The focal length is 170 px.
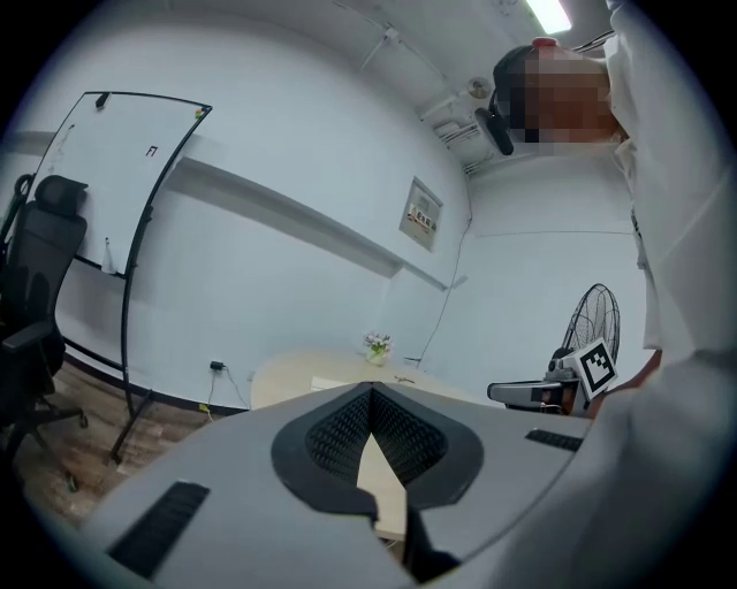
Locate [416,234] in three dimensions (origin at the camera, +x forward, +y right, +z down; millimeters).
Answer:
(1424, 416, -524)

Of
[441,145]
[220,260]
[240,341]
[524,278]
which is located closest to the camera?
[220,260]

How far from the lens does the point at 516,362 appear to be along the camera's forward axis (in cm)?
108.2

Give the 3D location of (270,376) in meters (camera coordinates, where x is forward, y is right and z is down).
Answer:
(0.457, -0.296, 0.249)

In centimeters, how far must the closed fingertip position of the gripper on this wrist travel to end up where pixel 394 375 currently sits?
79.6

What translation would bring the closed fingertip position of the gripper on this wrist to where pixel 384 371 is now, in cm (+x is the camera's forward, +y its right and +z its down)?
(74.4, 7.5, 34.2)

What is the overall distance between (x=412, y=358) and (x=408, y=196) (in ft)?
4.840

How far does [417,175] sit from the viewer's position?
4.355 ft

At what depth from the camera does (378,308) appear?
56.90 inches

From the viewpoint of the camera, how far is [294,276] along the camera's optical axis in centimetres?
106.0

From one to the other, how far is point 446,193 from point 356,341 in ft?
5.535

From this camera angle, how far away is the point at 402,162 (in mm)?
1225

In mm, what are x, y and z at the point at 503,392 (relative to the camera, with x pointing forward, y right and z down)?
(187, 189, 137)

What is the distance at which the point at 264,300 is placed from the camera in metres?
0.976

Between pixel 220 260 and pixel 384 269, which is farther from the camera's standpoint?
pixel 384 269

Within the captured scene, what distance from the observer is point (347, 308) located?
129.1cm

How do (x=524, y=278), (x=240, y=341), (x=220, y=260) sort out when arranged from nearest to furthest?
(x=220, y=260) → (x=240, y=341) → (x=524, y=278)

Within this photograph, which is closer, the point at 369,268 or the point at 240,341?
the point at 240,341

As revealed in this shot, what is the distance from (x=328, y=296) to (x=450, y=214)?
4.851 ft

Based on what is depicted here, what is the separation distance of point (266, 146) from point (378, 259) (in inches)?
42.69

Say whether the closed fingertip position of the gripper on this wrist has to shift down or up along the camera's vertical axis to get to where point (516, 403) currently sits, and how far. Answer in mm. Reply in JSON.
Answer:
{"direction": "down", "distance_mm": 92}

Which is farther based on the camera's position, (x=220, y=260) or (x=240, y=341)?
(x=240, y=341)

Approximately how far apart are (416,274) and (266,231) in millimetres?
1202

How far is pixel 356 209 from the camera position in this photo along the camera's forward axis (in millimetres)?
1071

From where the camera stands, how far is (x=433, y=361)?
1637 mm

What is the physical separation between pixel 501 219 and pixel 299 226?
1.873m

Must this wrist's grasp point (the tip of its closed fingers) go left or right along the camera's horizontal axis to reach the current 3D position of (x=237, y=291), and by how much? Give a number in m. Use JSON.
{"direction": "left", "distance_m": 0.774}
